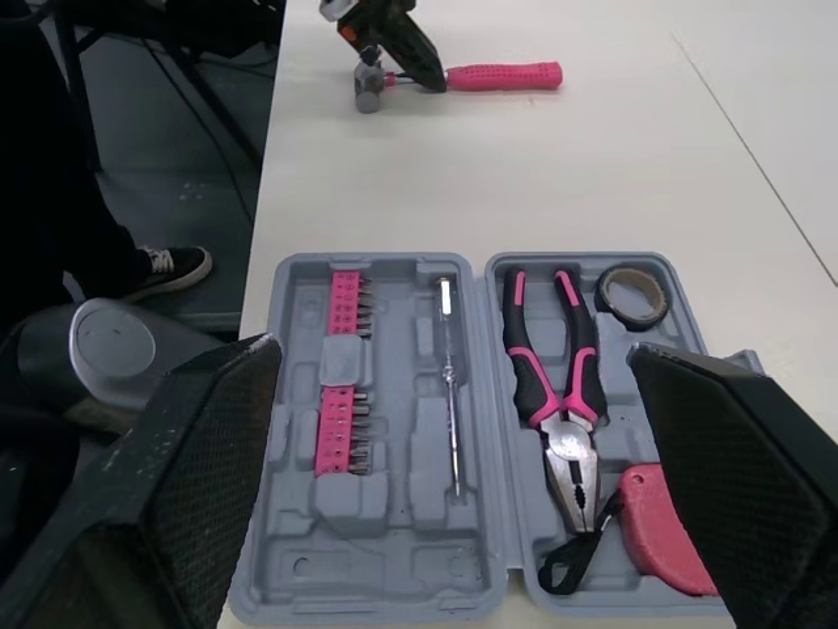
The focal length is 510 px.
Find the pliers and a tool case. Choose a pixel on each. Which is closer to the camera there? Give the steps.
Pliers: at (566, 419), depth ≈ 26.6 cm
Tool case: at (376, 547), depth ≈ 23.6 cm
Depths: 23.6 < 26.6
Answer: tool case
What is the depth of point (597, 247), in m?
0.35
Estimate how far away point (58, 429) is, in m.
0.33
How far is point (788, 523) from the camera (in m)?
0.06
